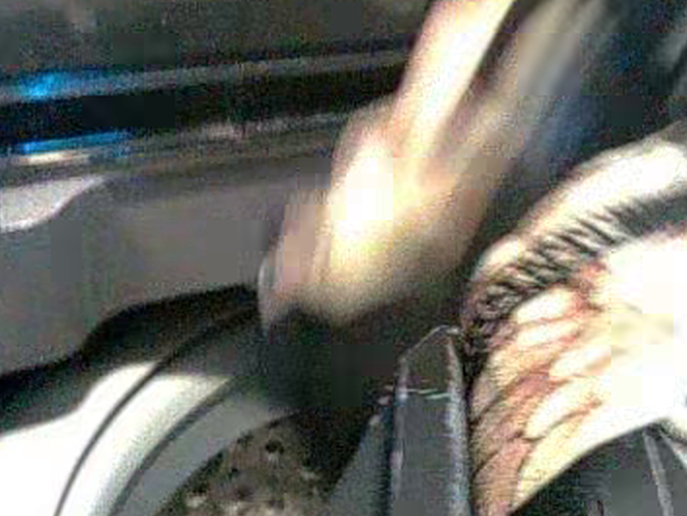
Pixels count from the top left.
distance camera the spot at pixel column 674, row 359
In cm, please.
7.1 cm
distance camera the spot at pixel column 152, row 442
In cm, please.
39.5 cm
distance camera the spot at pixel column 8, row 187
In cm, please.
28.5 cm
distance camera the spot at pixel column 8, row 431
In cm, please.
34.0 cm
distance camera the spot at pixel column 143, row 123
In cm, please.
31.0 cm
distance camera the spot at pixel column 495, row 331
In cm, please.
8.0 cm
